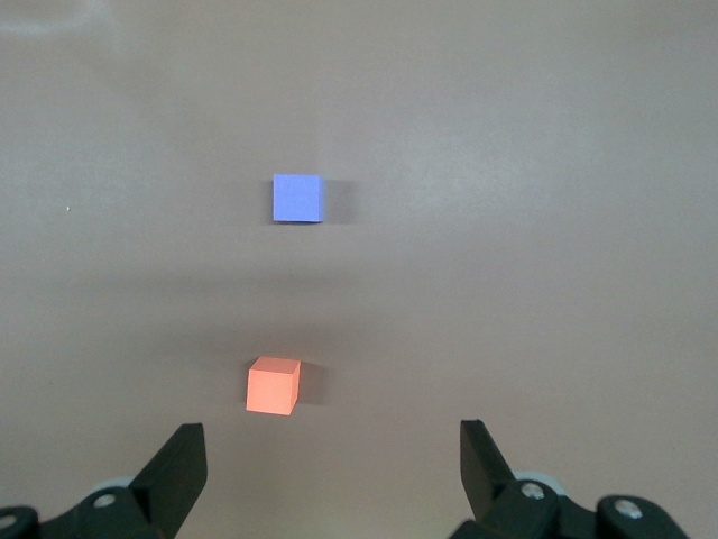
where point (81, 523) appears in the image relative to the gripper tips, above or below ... below
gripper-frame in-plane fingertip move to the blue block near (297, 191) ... left: 6.8cm / up: 11.6cm
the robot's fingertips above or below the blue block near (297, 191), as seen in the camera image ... below
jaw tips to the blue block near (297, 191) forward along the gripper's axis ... 41.4cm
